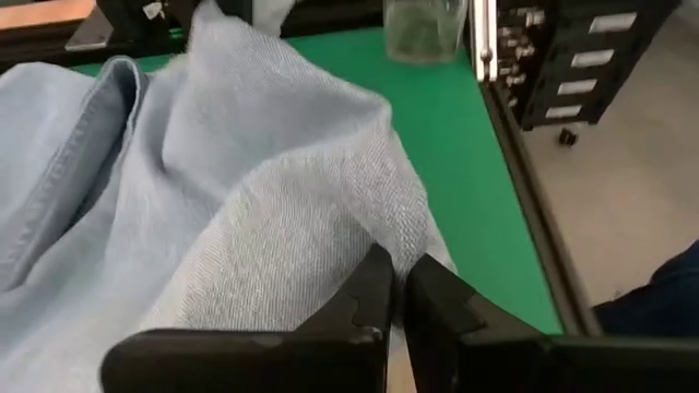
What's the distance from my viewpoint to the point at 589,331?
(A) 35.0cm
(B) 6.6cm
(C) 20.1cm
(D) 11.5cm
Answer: C
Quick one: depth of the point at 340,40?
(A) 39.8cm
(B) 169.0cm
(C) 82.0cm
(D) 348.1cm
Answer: A
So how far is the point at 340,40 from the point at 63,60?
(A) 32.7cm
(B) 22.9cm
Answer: A
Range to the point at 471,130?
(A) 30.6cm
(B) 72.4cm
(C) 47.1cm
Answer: A
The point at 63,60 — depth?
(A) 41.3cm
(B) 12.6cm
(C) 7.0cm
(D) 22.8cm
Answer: A
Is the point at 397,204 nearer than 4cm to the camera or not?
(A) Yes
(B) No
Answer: B
